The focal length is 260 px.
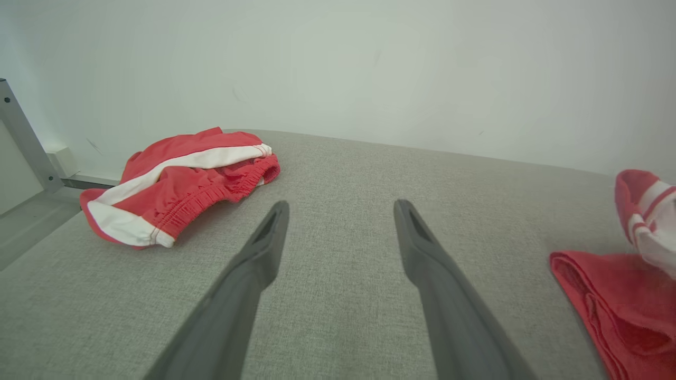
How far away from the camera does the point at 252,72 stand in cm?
56.0

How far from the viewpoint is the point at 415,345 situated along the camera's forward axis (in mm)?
170

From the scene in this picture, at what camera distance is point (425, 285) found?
3.06 inches

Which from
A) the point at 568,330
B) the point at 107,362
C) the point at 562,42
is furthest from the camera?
the point at 562,42

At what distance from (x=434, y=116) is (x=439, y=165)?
9.79 inches

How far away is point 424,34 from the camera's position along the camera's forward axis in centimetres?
49.4

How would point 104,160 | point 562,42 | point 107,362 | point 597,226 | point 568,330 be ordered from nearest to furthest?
point 107,362 < point 568,330 < point 597,226 < point 562,42 < point 104,160

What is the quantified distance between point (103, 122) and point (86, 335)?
749mm

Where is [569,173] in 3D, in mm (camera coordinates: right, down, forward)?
(389, -46, 413)

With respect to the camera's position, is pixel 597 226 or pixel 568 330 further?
pixel 597 226

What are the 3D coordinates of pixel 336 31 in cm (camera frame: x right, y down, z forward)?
(-0.6, -34.4, 50.6)

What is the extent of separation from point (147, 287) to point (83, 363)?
2.24 inches

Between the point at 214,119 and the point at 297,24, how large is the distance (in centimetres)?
29.9

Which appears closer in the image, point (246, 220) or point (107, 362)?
point (107, 362)

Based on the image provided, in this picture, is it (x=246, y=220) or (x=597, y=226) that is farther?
(x=597, y=226)

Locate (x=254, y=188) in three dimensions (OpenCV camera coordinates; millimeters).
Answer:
(-97, -14, 292)

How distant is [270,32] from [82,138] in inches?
25.15

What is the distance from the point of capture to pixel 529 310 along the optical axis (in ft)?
0.631

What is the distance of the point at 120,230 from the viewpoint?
0.670 ft

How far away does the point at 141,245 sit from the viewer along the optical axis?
0.201m

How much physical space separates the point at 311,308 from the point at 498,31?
1.983 ft

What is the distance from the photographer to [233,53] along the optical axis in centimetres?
54.3

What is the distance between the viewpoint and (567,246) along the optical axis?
24.7cm
